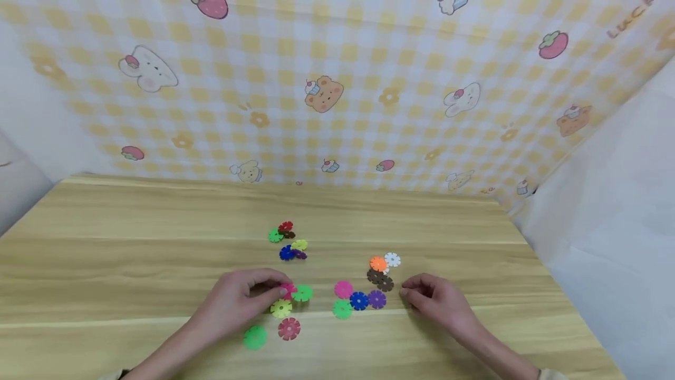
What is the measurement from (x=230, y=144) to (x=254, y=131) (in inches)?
2.36

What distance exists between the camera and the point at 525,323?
16.69 inches

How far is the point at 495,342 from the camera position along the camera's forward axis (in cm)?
30.9

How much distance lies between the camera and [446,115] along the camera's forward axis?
0.46m

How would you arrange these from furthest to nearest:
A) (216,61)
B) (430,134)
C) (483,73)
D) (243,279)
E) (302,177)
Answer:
(302,177) → (430,134) → (483,73) → (216,61) → (243,279)

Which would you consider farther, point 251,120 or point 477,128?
point 477,128

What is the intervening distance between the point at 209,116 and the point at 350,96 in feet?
0.82

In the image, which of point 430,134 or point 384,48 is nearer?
point 384,48

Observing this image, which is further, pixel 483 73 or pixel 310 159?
pixel 310 159

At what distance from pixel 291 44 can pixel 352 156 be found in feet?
0.85

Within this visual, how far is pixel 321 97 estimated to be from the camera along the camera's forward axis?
0.42 meters

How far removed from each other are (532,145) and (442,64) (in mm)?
323

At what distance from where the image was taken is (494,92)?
0.44 metres

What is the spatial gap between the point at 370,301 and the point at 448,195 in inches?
15.06

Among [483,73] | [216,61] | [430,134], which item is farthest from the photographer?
[430,134]

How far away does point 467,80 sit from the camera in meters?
0.41

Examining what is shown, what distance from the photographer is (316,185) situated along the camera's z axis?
1.937 ft

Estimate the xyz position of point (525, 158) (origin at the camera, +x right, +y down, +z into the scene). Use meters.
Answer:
(0.431, -0.081, 0.573)

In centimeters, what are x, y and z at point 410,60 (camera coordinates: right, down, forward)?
(11.0, -22.9, 39.2)

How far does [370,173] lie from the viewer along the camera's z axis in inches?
22.67

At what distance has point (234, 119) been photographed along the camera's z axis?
0.44 metres

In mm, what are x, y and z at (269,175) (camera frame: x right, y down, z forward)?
(-161, -36, 555)

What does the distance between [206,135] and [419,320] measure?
511mm
